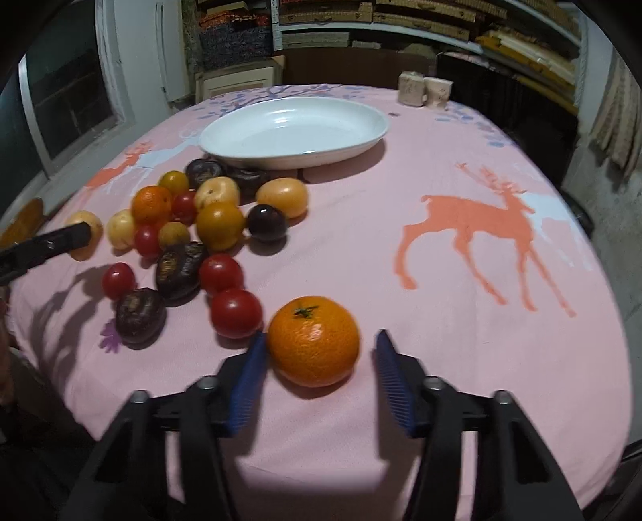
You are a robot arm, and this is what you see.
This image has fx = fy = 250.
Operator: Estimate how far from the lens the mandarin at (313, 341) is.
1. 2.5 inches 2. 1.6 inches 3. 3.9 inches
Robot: 3
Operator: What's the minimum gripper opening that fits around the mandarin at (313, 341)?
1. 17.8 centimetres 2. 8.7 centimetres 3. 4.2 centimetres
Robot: 3
